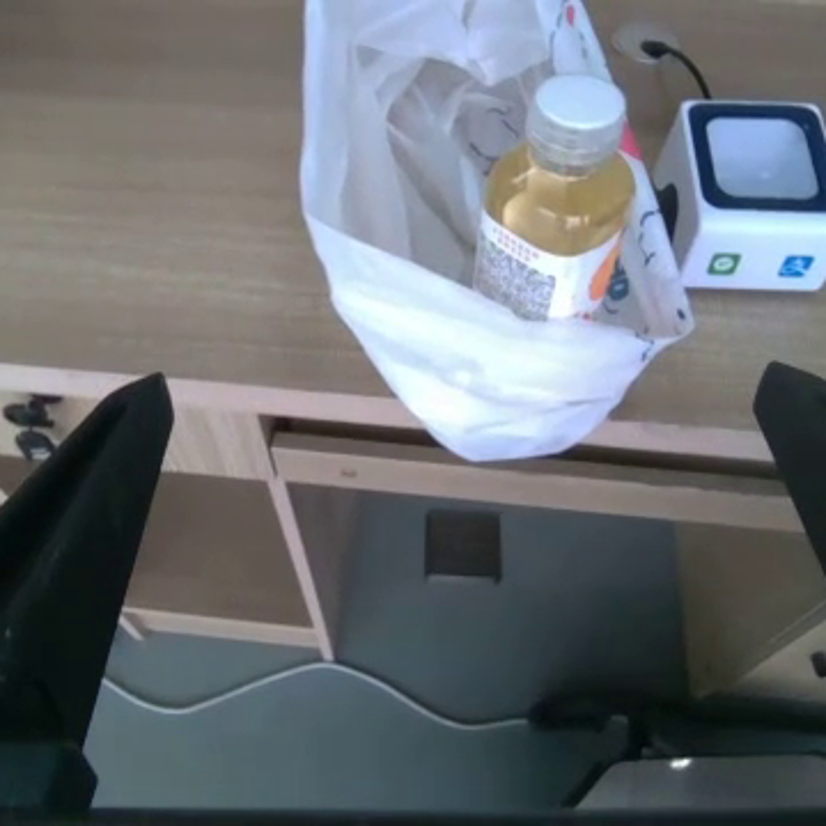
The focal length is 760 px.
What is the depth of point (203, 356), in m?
0.45
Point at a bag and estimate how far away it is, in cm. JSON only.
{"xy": [427, 69], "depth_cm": 56.2}
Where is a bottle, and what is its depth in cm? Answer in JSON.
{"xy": [560, 182], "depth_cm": 32.0}
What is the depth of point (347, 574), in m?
1.11
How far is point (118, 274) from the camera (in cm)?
48.8
